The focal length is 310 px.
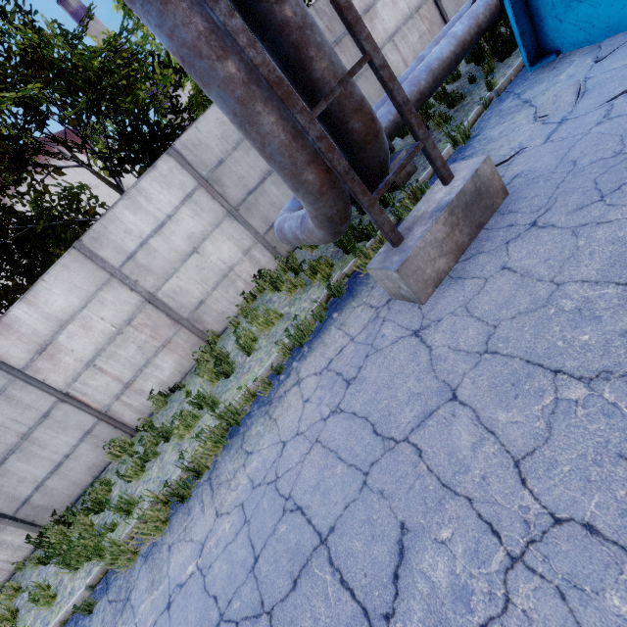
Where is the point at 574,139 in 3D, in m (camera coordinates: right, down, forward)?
(3.00, -2.00, 3.61)

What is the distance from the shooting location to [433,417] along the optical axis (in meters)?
2.57

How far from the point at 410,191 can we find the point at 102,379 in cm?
778

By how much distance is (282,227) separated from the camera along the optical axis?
559 centimetres

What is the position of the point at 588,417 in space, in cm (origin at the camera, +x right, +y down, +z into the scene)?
(165, 63, 188)

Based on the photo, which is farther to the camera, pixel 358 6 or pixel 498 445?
pixel 358 6

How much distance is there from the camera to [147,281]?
7.41m

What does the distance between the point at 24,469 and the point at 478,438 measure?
373 inches

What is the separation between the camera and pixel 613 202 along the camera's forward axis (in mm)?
2715

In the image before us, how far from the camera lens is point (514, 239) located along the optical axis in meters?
3.24

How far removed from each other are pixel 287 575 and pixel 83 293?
277 inches

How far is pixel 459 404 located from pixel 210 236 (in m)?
6.99

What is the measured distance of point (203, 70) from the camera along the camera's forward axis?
9.86 ft

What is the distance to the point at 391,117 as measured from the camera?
5875 mm

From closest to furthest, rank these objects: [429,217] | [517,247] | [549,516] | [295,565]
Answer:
[549,516]
[295,565]
[517,247]
[429,217]

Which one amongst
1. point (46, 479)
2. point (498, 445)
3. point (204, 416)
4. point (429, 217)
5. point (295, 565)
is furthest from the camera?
point (46, 479)

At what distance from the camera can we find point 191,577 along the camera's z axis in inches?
130

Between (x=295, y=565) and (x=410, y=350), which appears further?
(x=410, y=350)

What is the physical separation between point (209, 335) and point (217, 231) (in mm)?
2657

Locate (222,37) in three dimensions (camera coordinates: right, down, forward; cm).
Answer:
(-85, -258, 293)

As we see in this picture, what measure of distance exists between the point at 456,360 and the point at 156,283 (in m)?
6.97

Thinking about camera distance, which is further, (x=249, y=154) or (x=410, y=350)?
(x=249, y=154)

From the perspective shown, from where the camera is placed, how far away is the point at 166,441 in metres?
6.05
